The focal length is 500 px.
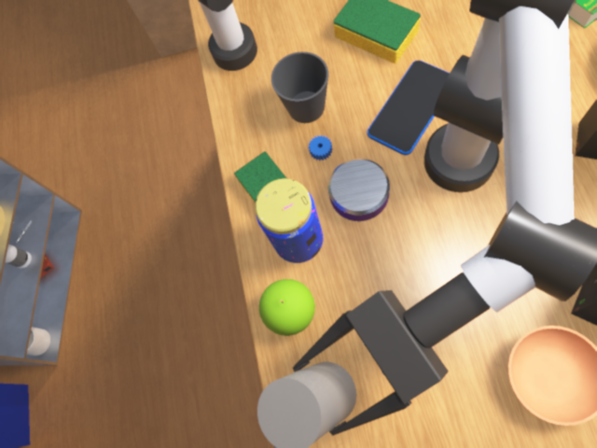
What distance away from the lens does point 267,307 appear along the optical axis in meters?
0.62

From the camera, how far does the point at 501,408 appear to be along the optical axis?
602mm

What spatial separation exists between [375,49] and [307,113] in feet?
0.52

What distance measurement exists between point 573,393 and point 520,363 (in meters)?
0.07

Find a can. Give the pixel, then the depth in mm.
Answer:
[359, 189], 682 mm

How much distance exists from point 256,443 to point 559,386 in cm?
100.1

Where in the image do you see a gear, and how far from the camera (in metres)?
[320, 147], 0.733 metres

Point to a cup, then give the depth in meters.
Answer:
(301, 84), 0.769 meters

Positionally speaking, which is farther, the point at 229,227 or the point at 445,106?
the point at 229,227

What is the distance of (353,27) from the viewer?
770mm

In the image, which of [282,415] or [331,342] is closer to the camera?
[282,415]

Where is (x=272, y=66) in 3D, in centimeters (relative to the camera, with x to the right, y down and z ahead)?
(-4.2, -25.6, 81.2)

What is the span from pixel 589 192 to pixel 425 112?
24.7 cm

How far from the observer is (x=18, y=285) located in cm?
147.7

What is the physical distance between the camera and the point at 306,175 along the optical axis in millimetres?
739

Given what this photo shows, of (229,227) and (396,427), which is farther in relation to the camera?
(229,227)

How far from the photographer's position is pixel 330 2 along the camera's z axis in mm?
839

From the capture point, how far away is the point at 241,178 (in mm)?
721

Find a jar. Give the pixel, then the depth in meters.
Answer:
(289, 220), 0.569 meters

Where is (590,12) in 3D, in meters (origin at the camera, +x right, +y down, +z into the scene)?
(0.427, -0.310, 0.731)

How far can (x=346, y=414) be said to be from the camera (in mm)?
570
